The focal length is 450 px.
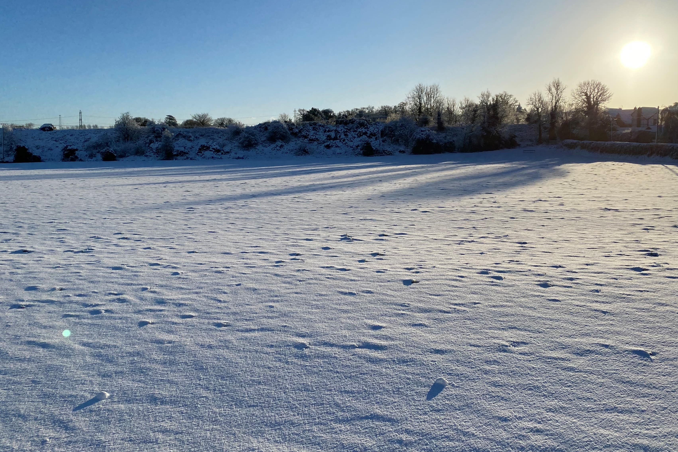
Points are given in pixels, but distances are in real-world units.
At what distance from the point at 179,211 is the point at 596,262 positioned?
802 centimetres

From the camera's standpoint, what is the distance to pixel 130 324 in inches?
138

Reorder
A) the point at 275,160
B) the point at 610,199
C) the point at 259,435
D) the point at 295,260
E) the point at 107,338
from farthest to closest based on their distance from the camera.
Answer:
the point at 275,160 → the point at 610,199 → the point at 295,260 → the point at 107,338 → the point at 259,435

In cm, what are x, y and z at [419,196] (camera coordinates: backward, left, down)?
(-1233, -223, -83)

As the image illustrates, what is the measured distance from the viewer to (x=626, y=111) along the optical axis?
72.2 metres

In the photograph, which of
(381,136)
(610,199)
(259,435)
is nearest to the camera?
(259,435)

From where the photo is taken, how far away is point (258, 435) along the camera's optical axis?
7.08ft

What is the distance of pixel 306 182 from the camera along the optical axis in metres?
16.6

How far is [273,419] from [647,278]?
3915 millimetres

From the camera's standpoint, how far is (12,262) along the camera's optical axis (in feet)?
17.8

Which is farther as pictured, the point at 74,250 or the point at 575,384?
the point at 74,250

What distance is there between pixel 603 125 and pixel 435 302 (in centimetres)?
4349

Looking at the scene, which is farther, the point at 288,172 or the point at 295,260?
the point at 288,172

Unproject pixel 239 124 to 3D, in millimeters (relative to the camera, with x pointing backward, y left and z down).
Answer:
(-42156, 9290, -9528)

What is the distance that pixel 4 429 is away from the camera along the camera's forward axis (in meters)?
2.25

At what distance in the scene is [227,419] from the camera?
7.52 ft

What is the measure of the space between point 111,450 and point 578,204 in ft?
34.7

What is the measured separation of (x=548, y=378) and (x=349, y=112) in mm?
62857

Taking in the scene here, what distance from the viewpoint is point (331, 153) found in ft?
128

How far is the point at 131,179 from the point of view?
61.0 ft

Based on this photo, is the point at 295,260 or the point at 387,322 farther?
the point at 295,260

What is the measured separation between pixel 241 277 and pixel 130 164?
2975 centimetres

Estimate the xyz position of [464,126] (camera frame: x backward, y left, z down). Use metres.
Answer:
(-42.33, -11.90, -9.48)
